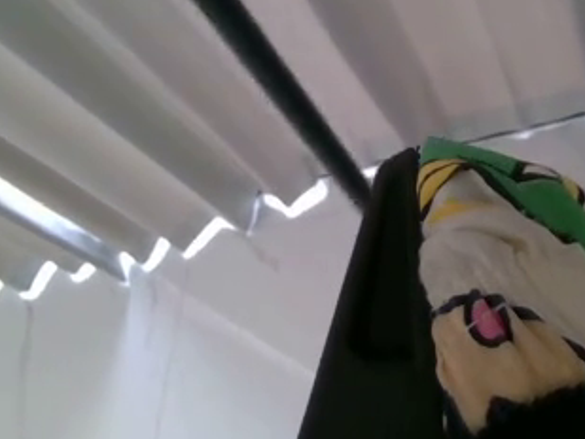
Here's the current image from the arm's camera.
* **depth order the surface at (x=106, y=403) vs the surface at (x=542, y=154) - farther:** surface at (x=106, y=403)
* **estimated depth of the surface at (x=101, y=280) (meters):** 1.81
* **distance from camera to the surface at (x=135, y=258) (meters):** 1.76
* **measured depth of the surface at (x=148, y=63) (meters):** 1.20
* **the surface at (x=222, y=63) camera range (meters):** 1.26
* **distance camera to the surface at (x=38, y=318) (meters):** 1.85
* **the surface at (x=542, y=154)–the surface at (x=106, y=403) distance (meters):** 1.20
